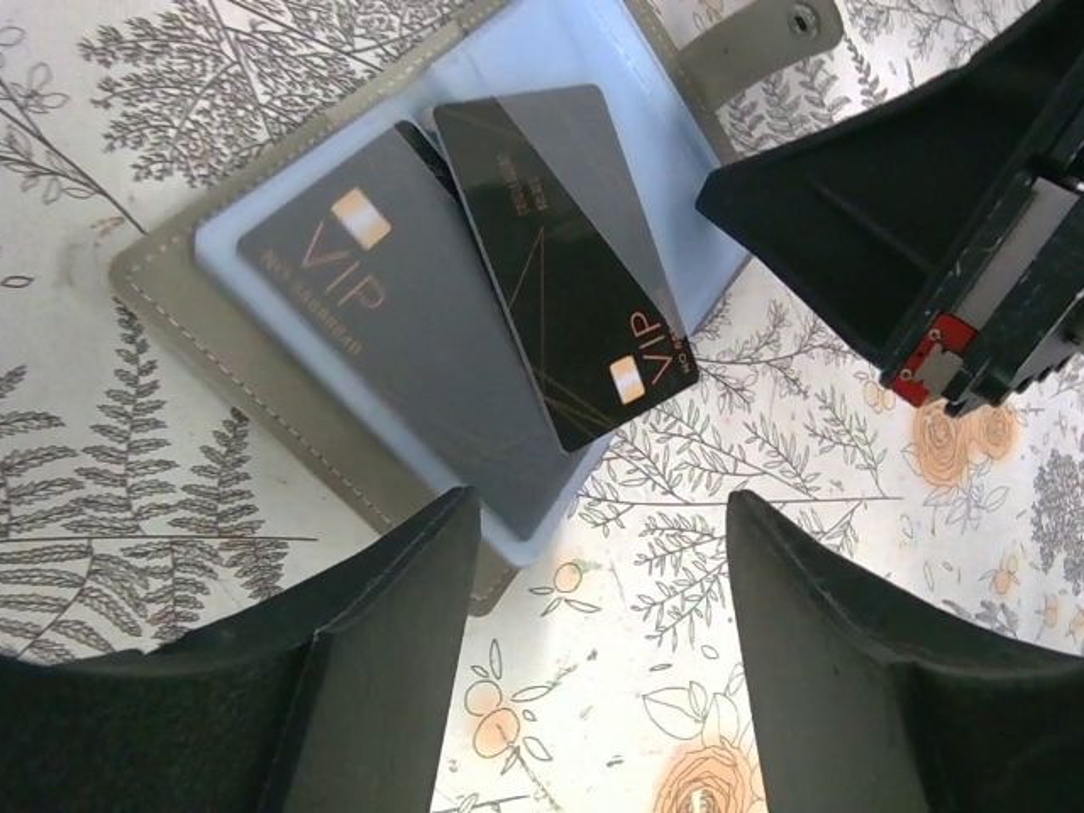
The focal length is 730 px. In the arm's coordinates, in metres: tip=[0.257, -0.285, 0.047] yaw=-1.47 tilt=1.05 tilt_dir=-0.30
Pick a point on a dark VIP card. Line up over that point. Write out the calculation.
Dark VIP card: pixel (529, 144)
Spot straight below the gripper: (528, 497)
Error right in the image ≈ -0.003 m
Error up in the image ≈ 0.085 m
Image right, in the arm's axes = (cos(yaw), sin(yaw)) = (cos(-1.47), sin(-1.47)) = (0.101, -0.995)
Image up, in the arm's axes = (-sin(yaw), cos(yaw)) = (0.995, 0.101)
Move = error right × image right + error up × image up = -0.003 × (0.101, -0.995) + 0.085 × (0.995, 0.101) = (0.084, 0.012) m
Target = tip + move = (0.257, -0.285) + (0.084, 0.012) = (0.341, -0.273) m
Length of the move = √(0.084² + 0.012²) = 0.085 m
Lined up to begin with (within 0.02 m)? 0.085 ≥ 0.02, so no
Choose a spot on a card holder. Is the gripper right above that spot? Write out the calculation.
Card holder: pixel (524, 46)
Spot straight below the gripper: (528, 497)
Error right in the image ≈ -0.003 m
Error up in the image ≈ 0.112 m
Image right, in the arm's axes = (cos(yaw), sin(yaw)) = (cos(-1.47), sin(-1.47)) = (0.101, -0.995)
Image up, in the arm's axes = (-sin(yaw), cos(yaw)) = (0.995, 0.101)
Move = error right × image right + error up × image up = -0.003 × (0.101, -0.995) + 0.112 × (0.995, 0.101) = (0.111, 0.014) m
Target = tip + move = (0.257, -0.285) + (0.111, 0.014) = (0.368, -0.271) m
Length of the move = √(0.111² + 0.014²) = 0.112 m
Lined up (within 0.02 m)? 0.112 ≥ 0.02, so no
